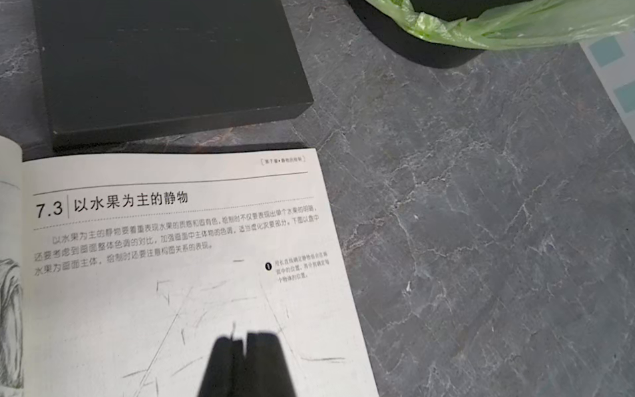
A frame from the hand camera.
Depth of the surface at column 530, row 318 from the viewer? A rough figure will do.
0.38 metres.
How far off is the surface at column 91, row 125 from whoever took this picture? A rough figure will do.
0.21 metres.
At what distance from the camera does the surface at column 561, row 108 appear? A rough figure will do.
0.50 metres.
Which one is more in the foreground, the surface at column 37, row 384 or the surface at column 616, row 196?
The surface at column 37, row 384.
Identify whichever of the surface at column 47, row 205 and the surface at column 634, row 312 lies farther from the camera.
The surface at column 634, row 312.
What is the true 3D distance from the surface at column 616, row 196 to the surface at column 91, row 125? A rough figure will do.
0.49 metres.
